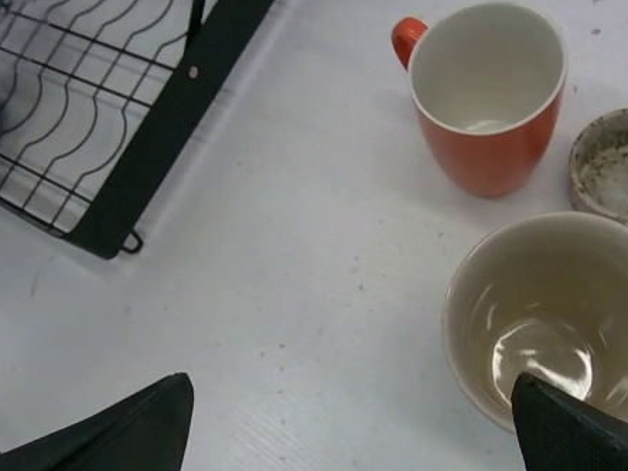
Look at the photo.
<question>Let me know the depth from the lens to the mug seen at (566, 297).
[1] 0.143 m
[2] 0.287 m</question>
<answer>[2] 0.287 m</answer>
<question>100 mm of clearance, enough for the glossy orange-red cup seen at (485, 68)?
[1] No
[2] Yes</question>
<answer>[2] Yes</answer>
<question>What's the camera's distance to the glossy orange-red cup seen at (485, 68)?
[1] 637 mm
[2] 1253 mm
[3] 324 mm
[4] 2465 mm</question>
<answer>[3] 324 mm</answer>
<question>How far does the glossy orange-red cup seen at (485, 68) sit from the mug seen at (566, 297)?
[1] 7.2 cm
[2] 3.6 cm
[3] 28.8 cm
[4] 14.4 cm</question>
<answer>[4] 14.4 cm</answer>
